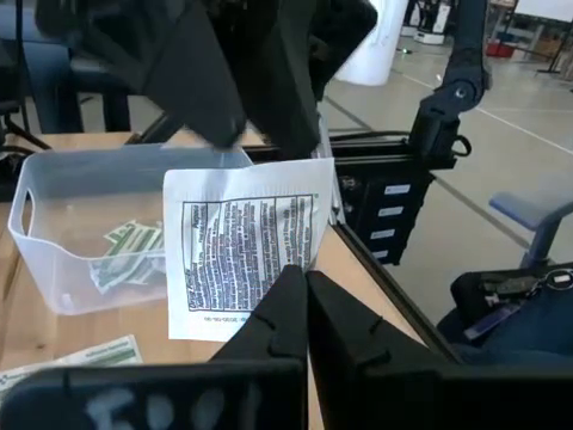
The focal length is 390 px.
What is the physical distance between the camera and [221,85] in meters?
0.103

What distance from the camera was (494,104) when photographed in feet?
13.920

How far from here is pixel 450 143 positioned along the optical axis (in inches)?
23.88

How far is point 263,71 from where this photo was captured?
0.142 m

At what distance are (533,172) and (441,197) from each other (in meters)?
1.020

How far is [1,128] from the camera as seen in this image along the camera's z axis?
15.55 inches

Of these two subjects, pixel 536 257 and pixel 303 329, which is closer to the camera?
pixel 303 329

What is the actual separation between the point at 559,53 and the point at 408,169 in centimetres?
528.0

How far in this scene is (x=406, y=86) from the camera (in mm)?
4138

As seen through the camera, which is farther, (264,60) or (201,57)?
(264,60)

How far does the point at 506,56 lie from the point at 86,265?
5686 mm

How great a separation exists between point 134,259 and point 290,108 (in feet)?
0.668

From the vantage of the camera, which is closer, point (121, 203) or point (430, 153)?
point (121, 203)

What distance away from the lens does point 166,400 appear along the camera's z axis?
1.39 inches

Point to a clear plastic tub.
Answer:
(116, 227)

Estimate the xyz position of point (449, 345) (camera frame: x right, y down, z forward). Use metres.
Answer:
(0.132, 0.106, 0.316)

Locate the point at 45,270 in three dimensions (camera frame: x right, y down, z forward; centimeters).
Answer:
(-16.7, 3.8, 26.0)

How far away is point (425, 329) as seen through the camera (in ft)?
1.077
